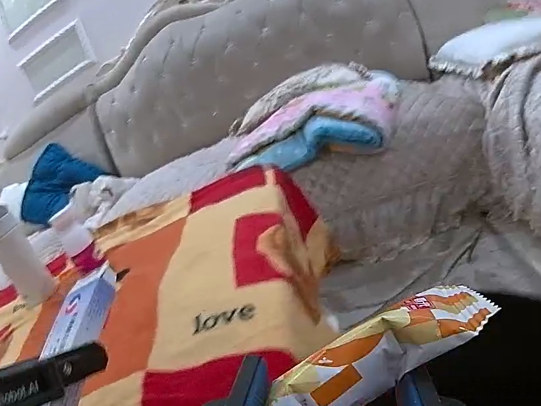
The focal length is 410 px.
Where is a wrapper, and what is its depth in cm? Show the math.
Position in the image: (367, 360)
Edge pixels: (341, 334), (380, 393)
Span in the image = √((380 − 341)² + (393 − 334)²) = 71 px
True span ≈ 1.9 cm
Depth = focal length × true span / span in the image = 410 × 1.9 / 71 = 11.0 cm
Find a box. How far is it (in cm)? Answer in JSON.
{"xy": [84, 309], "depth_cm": 22.2}
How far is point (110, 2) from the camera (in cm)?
150.1
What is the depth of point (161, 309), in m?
0.362
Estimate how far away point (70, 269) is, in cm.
59.5
